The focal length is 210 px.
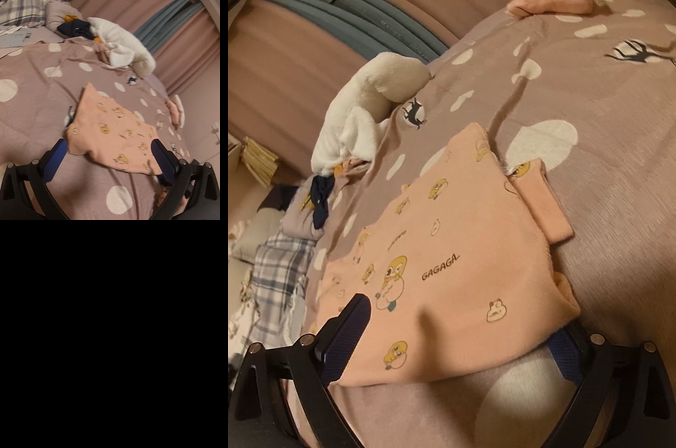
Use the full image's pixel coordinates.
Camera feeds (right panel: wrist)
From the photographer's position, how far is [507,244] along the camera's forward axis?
4.22 inches

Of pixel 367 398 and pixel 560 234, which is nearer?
pixel 560 234

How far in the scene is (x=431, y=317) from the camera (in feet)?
0.39

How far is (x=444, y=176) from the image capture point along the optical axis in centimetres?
19.6

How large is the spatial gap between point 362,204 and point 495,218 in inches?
17.56

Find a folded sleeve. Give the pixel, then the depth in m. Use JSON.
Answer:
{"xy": [543, 203], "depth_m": 0.118}

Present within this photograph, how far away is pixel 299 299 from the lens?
1.731 feet

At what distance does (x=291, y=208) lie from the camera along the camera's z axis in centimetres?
80.9

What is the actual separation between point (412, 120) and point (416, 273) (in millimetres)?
463

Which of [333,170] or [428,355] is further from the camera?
[333,170]

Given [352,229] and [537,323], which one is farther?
[352,229]

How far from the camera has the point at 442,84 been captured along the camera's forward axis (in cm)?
43.3

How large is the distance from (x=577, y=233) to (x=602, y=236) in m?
0.01

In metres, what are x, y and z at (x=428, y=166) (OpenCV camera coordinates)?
(-0.034, -0.083, 0.298)

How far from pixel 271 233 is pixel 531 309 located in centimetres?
126.9

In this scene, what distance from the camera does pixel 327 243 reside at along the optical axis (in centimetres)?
52.6

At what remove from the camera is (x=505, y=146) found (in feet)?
0.60

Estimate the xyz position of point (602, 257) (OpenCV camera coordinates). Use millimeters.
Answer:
(69, 14, 80)
